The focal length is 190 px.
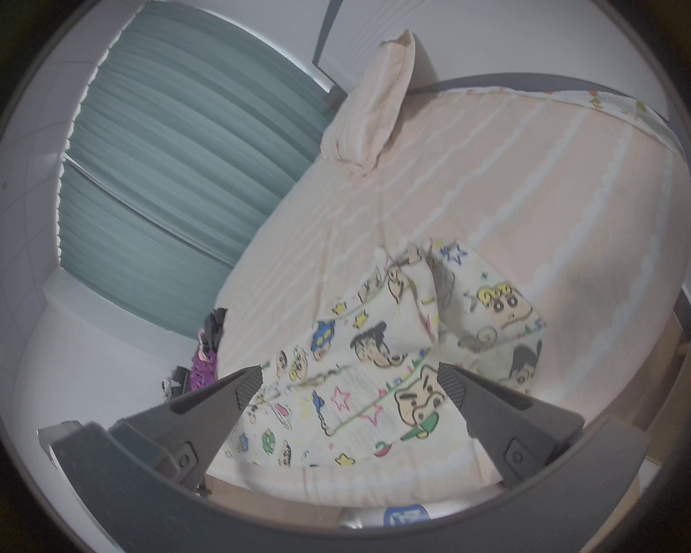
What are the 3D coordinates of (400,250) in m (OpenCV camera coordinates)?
(0.074, -0.034, 0.241)

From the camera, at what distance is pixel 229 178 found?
49.39 inches

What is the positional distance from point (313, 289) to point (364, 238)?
0.132 meters

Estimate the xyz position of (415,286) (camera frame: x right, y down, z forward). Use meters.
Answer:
(0.063, 0.009, 0.160)

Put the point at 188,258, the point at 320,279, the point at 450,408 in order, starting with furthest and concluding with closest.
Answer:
the point at 188,258, the point at 320,279, the point at 450,408

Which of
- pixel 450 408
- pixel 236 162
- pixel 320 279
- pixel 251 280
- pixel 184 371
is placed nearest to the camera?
pixel 450 408

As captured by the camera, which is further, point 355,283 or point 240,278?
point 240,278

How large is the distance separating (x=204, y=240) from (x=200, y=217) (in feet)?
0.750

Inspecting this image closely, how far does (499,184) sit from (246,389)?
29.9cm

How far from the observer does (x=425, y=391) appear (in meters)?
0.123

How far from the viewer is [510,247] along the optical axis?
0.140m

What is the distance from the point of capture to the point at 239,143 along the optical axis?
1.119 meters

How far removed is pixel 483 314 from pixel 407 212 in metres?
0.183

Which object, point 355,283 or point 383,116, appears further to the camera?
point 383,116

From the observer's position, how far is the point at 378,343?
152mm

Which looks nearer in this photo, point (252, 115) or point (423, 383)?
point (423, 383)

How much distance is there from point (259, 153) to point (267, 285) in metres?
1.255

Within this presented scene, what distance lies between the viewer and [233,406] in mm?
63

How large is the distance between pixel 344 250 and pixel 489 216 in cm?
23.1

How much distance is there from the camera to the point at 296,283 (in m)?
0.413

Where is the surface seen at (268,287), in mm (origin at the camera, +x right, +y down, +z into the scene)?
(-233, 34, 545)

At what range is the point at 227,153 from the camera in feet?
3.713

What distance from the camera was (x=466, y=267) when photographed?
0.166 meters
